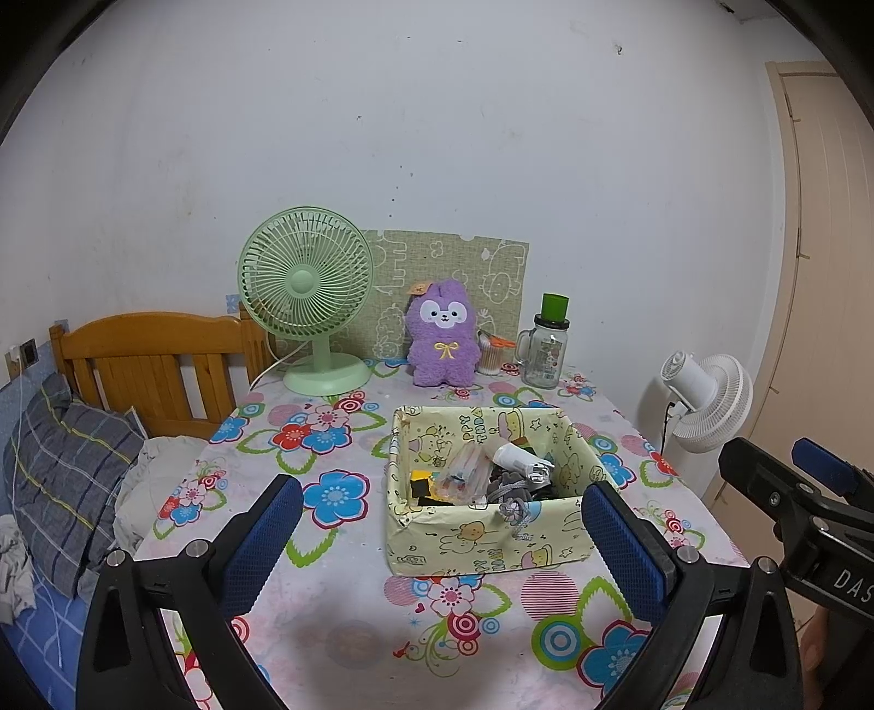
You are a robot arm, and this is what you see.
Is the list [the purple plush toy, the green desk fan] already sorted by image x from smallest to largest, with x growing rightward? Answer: no
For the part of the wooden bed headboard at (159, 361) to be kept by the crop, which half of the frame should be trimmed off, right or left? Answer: right
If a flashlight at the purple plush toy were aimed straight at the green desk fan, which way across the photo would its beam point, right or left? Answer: left
